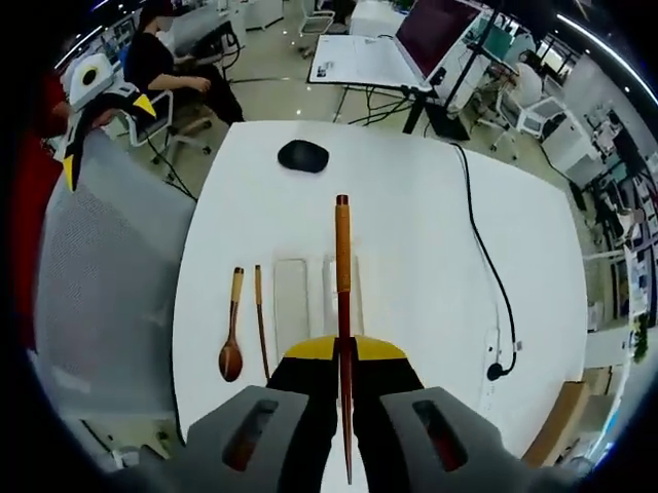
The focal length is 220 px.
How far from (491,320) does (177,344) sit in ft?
1.890

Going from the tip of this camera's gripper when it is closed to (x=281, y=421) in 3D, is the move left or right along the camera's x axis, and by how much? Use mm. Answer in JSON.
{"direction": "left", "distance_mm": 28}

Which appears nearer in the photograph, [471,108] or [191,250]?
[191,250]

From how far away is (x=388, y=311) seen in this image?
12.61 inches

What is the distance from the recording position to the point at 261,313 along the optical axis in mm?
302

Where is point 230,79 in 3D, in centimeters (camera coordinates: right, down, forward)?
(-119.0, -175.7, 165.8)

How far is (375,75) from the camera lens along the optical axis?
36.9 cm

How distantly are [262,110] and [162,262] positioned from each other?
1.644 meters

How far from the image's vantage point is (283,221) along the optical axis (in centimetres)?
35.7

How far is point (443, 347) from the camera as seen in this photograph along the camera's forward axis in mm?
304

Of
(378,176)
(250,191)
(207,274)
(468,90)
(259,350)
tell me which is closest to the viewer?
(259,350)

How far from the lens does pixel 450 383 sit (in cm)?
28.1

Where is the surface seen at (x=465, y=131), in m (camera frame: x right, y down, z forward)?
(1.076, -0.937, 1.479)

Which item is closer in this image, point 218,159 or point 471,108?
point 218,159

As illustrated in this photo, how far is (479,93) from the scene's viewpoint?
62.71 inches

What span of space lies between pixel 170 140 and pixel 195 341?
1702mm

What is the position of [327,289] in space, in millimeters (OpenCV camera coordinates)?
(-19, 74, 325)

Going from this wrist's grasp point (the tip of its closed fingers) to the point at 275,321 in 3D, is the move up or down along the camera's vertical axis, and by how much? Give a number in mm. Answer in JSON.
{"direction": "down", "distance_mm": 67}

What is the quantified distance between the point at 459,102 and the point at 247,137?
1.806 meters

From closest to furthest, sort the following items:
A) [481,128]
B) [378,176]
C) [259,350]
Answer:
[259,350]
[378,176]
[481,128]

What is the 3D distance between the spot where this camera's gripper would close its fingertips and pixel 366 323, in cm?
19.9

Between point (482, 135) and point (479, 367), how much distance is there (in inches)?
85.15

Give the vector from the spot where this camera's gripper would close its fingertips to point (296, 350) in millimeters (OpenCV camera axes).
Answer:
(-32, -4, -37)

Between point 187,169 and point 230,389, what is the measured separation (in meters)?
1.539

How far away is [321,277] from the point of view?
0.330 m

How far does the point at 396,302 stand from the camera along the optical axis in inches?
12.85

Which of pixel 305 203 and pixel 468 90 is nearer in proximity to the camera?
pixel 305 203
